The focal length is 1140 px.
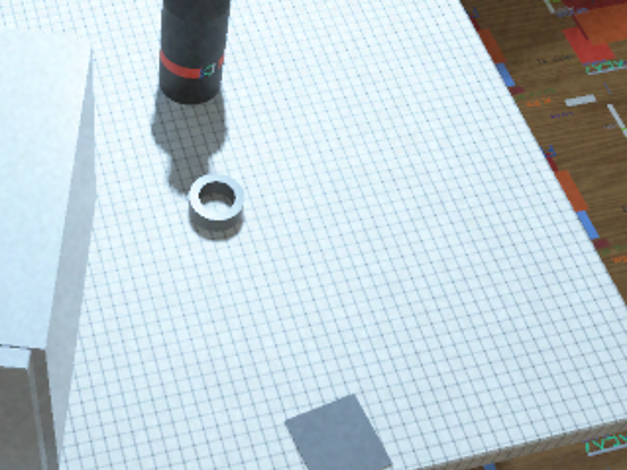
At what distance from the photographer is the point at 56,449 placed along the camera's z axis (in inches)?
32.42

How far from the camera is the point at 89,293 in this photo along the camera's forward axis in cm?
94.2

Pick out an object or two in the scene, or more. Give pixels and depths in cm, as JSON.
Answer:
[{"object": "bottle", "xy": [195, 2], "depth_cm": 94.2}, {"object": "tile", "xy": [337, 443], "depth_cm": 90.6}]

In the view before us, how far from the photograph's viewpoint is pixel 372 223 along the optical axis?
1.02 metres

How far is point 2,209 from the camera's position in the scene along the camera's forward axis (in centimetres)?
72.9

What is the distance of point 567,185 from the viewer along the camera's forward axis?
213.0 centimetres
